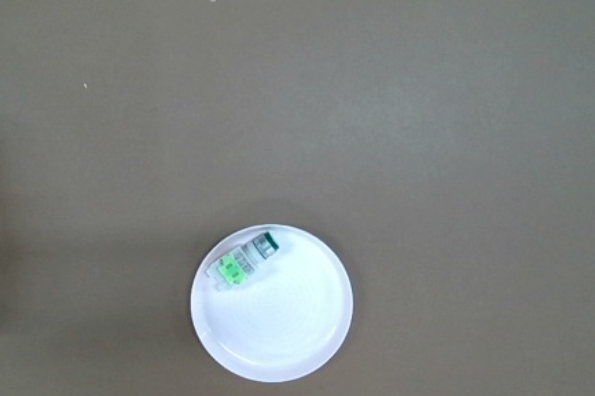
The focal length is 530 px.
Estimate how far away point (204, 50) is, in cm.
57.6
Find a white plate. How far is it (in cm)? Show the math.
Location: (274, 321)
Opposite edges: (190, 303), (352, 303)
Size in the image = 352 - 190 = 162 px
Actual size: about 18.5 cm
Depth = focal length * actual size / size in the image = 530 * 18.5 / 162 = 60.5 cm
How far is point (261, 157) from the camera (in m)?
0.595
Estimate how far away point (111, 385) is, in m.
0.644
